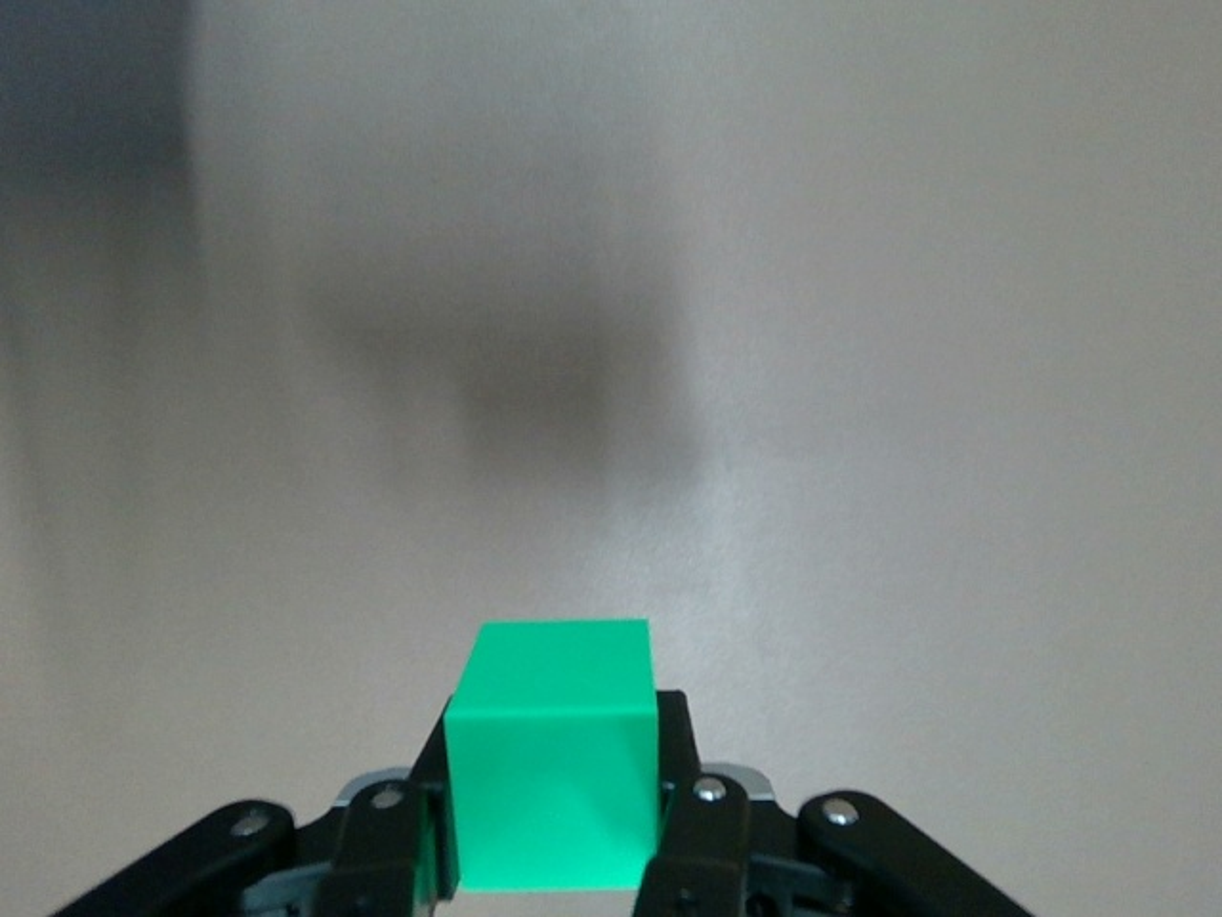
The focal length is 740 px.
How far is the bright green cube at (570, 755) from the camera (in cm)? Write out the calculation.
Physical size ~ 3.4 cm
Edge pixels: (450, 758), (658, 753)
Size in the image = sqrt((658 - 450)**2 + (758 - 753)**2) = 208 px
Distance from the camera = focal length * physical size / size in the image = 740 * 3.4 / 208 = 12.1 cm
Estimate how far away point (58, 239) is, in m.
0.280
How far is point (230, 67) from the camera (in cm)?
27.6
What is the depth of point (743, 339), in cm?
28.5
